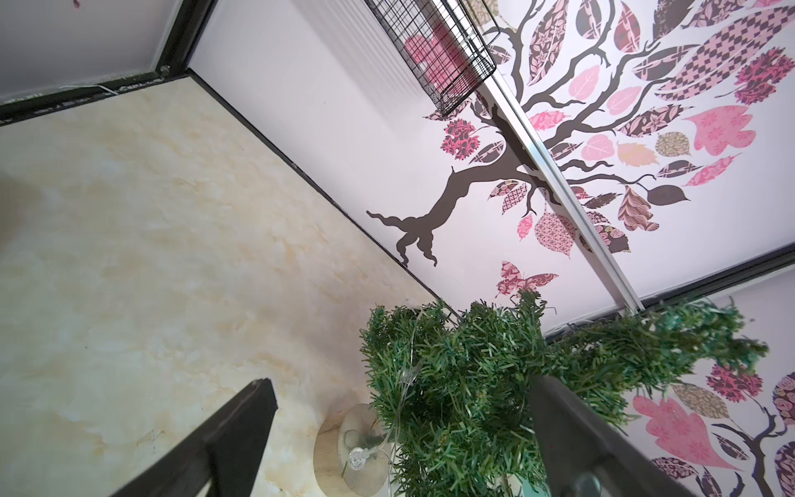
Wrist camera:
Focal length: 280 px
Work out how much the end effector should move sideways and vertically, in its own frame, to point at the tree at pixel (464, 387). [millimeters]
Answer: Right: 52 millimeters, then down: 115 millimeters
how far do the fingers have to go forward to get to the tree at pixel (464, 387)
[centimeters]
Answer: 8.8 centimeters
